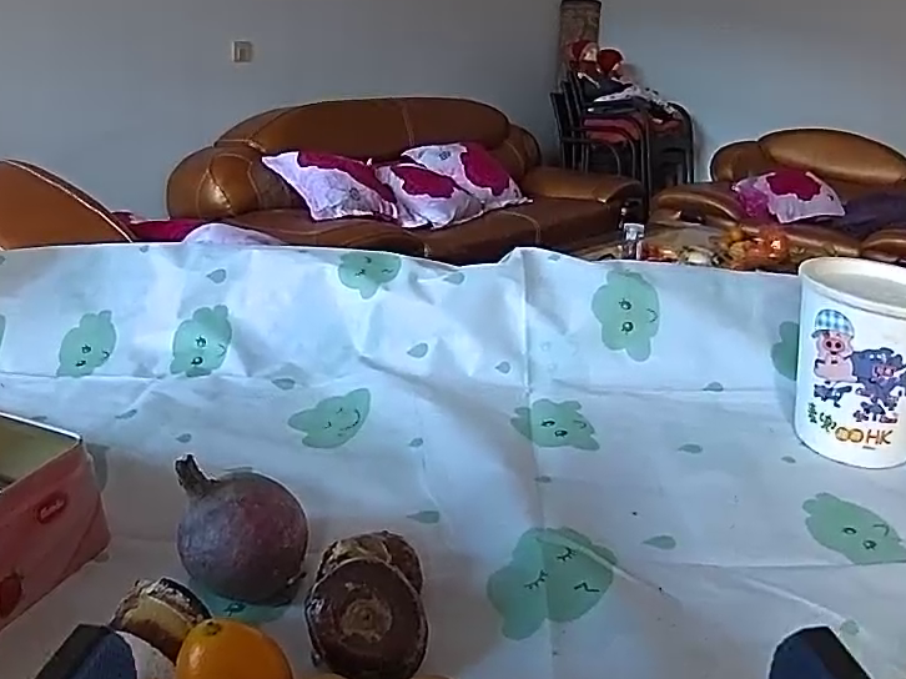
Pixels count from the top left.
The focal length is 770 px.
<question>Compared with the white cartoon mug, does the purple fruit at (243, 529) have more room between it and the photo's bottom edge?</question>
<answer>no</answer>
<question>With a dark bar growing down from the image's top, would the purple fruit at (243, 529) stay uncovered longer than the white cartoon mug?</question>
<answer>yes</answer>
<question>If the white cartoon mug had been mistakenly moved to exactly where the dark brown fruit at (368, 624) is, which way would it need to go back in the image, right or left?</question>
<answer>right</answer>
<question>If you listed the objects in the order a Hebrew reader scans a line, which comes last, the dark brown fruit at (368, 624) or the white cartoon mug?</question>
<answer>the dark brown fruit</answer>
